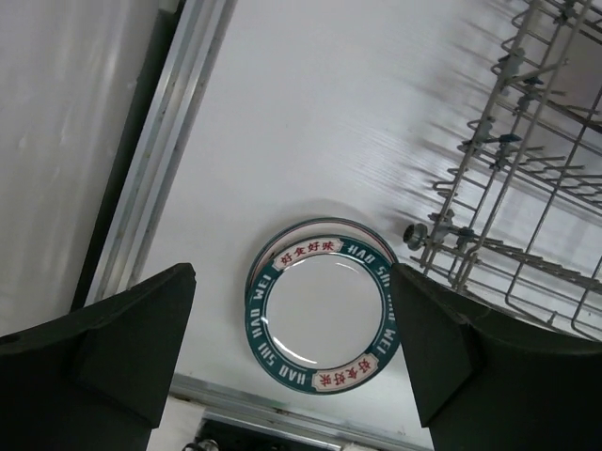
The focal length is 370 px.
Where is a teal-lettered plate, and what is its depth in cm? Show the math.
Pixel: (321, 326)
Edge pixels: (311, 237), (328, 394)
Span in pixels = √((328 - 311)² + (394 - 237)²) = 158 px
Real span ≈ 19.8 cm
Distance = focal length · real span / span in pixels = 370 · 19.8 / 158 = 46.4 cm
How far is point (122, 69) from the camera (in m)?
0.440
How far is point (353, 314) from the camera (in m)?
0.487
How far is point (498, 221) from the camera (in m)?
0.494
